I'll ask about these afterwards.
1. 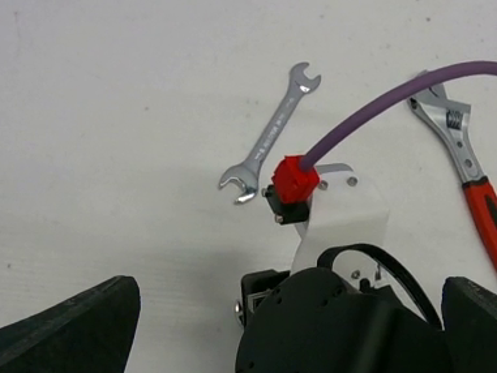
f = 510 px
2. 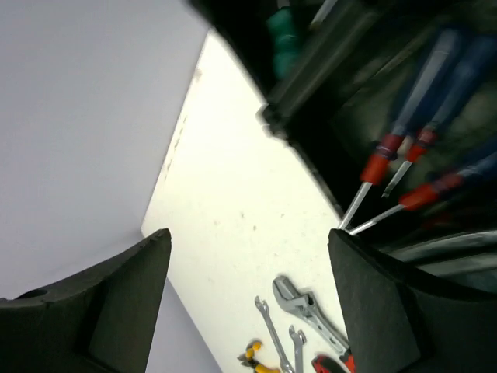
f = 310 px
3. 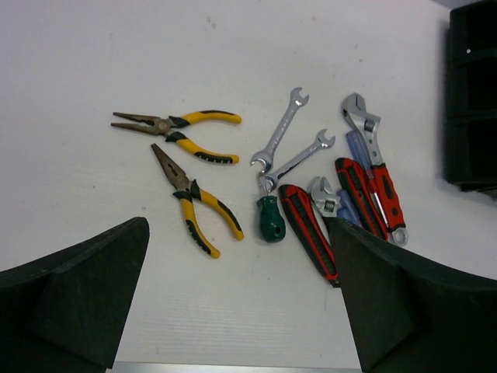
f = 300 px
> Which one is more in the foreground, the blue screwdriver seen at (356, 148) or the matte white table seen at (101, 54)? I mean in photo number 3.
The matte white table
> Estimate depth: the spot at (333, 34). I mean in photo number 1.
Roughly 50.8 cm
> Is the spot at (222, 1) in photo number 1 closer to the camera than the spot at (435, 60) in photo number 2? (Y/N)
N
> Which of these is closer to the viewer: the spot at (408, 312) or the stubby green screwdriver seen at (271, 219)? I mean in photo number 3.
The spot at (408, 312)
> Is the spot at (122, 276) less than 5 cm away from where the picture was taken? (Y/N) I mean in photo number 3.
N
